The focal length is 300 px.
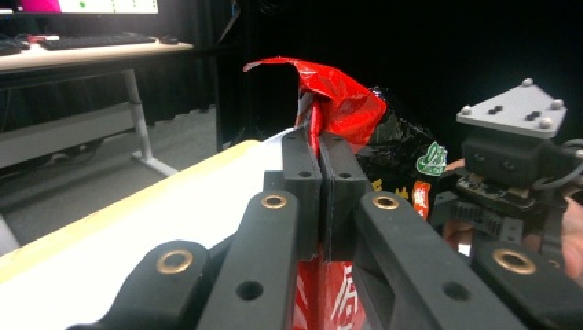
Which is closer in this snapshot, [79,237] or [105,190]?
[79,237]

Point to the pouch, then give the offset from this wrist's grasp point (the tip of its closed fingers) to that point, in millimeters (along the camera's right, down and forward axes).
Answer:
(344, 103), offset (17, -21, 16)

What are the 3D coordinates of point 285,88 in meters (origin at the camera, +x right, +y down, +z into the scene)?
(-0.029, -0.349, 1.359)

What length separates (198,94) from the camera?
2595 mm

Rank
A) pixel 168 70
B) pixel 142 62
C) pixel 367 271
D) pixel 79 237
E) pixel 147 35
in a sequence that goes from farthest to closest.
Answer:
pixel 168 70
pixel 147 35
pixel 142 62
pixel 79 237
pixel 367 271

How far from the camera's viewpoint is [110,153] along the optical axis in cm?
197.7

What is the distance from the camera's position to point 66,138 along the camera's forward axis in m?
1.504

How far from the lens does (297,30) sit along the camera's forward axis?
1.121 m

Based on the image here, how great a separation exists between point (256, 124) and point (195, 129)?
101.7 cm

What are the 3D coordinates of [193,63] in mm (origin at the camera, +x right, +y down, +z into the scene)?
(-812, -836, 2453)

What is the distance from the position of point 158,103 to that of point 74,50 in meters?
1.210

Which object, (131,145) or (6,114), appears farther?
(131,145)

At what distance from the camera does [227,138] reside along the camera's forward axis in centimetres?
161.4

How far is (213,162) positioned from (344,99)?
51.8 centimetres

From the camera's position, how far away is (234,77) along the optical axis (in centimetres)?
146.3

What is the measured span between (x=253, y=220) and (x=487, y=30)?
2.734 ft

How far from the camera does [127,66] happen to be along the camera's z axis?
1.090 meters

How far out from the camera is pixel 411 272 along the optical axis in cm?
5.4
